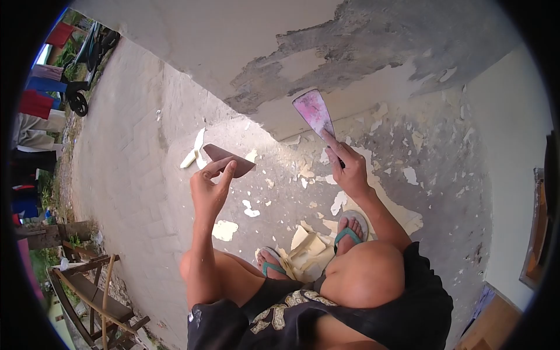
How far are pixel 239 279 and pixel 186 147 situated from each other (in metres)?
0.68

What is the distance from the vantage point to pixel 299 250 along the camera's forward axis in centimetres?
58.5

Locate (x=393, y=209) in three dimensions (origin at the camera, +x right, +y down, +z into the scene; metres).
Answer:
(0.359, 0.111, 0.508)

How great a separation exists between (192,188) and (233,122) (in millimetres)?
499

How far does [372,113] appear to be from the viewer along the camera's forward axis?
0.51 metres

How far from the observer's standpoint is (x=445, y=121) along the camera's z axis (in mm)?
445

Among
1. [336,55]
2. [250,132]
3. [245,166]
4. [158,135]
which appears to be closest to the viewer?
[336,55]

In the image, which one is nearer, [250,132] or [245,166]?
[245,166]

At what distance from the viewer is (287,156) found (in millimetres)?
606

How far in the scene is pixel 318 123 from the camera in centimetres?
30.2

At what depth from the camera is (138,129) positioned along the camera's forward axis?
3.031 feet

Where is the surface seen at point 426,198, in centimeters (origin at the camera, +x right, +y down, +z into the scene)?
(49.2, 7.9, 47.7)

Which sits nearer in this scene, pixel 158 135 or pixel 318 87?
pixel 318 87

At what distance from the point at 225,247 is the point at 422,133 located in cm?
87.9

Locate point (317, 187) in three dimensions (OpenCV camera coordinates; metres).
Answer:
(0.107, 0.040, 0.592)

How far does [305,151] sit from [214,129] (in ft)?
1.42

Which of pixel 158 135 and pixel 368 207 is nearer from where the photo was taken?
pixel 368 207

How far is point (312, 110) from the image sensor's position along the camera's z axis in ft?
0.94

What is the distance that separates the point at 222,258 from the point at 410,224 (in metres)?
0.59

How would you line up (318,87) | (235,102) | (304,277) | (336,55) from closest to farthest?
(336,55)
(235,102)
(318,87)
(304,277)

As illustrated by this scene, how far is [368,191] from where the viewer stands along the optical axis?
33.3 centimetres

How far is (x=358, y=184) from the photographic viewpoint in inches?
12.45

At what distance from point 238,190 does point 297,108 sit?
0.46m
